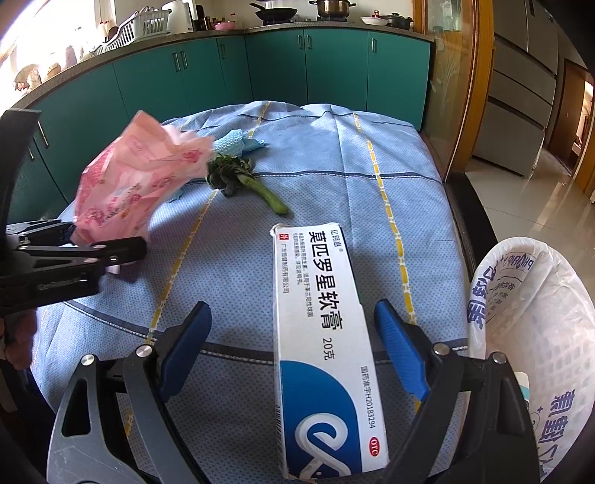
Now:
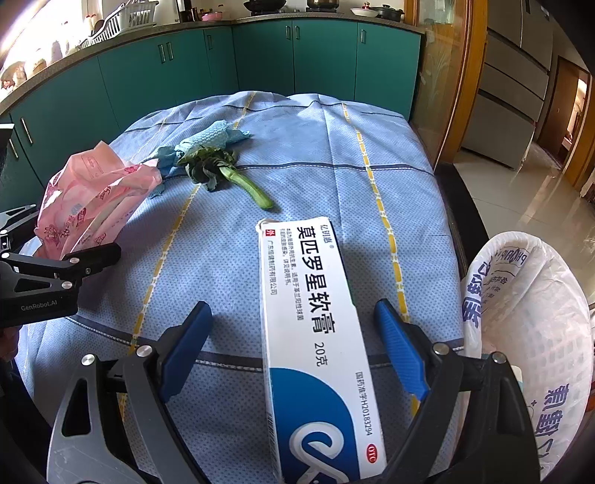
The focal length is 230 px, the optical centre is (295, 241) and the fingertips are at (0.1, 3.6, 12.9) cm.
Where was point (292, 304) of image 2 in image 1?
[302, 302]
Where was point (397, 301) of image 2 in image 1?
[403, 302]
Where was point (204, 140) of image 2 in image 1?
[221, 148]
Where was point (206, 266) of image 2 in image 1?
[222, 266]
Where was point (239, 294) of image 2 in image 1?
[253, 292]
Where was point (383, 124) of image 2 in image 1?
[392, 133]
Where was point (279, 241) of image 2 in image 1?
[292, 245]
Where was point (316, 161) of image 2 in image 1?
[328, 169]
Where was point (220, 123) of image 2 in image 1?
[236, 132]
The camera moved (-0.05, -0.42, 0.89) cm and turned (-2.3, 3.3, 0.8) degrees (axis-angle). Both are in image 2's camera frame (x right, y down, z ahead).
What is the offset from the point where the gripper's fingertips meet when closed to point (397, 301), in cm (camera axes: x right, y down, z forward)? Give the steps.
Same point in image 1: (403, 302)
Lens distortion: significant, but it mostly cancels in the depth
Corrected for the turn = (403, 302) rotated by (2.3, -3.3, -0.8) degrees = (387, 289)
Shift in y = 289 - 301 = -12 px
Pixels from centre = 289 - 241 = 48 px
Depth = (focal length * move down - pixels from centre * move ahead) / shift = (230 * (-0.42) - 48 * 0.89) / (-12) = (-96.6 - 42.72) / (-12) = -139.32 / (-12) = 11.6 cm
Right of the camera: about 5.7 cm
Down from the camera: about 3.4 cm
From the fingertips = (right, down, depth) - fingertips = (5.7, 3.4, 11.6) - (0.1, 3.6, 12.9) = (5.6, -0.2, -1.3) cm
Between the fingers? no
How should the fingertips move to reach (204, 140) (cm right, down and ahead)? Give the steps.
Same point in image 1: (221, 148)
Lens distortion: too large to triangulate
Estimated depth: about 20.1 cm
Right of the camera: about -9.1 cm
Down from the camera: about -10.1 cm
From the fingertips = (right, down, depth) - fingertips = (-9.1, -10.1, 20.1) - (0.1, 3.6, 12.9) = (-9.2, -13.7, 7.2) cm
Between the fingers? no
